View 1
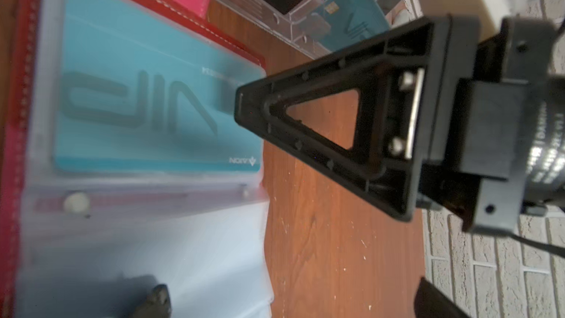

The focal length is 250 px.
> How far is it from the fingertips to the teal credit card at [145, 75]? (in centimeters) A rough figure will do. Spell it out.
ten centimetres
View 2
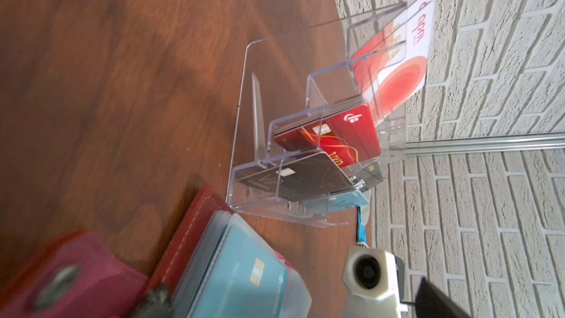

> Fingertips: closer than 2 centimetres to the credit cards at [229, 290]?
no
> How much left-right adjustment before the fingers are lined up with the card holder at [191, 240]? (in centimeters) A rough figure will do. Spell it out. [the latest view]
left five centimetres
